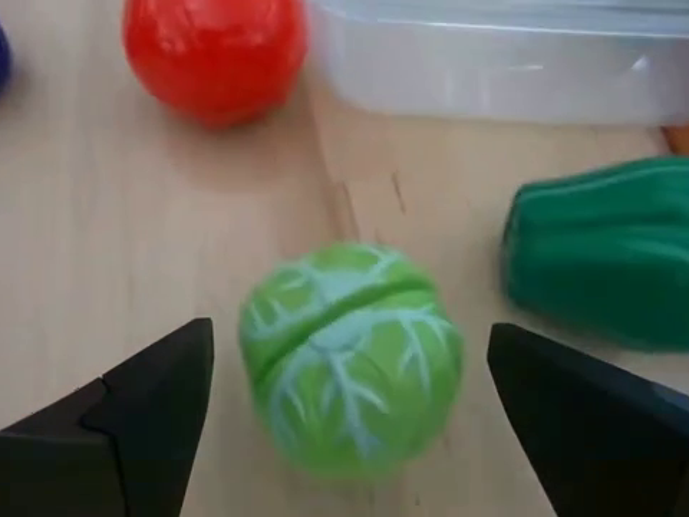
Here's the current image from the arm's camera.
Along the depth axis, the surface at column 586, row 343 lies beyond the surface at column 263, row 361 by 43 mm.
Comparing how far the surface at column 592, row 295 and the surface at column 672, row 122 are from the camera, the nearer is the surface at column 592, row 295.
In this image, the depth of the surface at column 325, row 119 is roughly 160 mm.
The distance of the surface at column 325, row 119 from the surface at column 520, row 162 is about 67 mm.
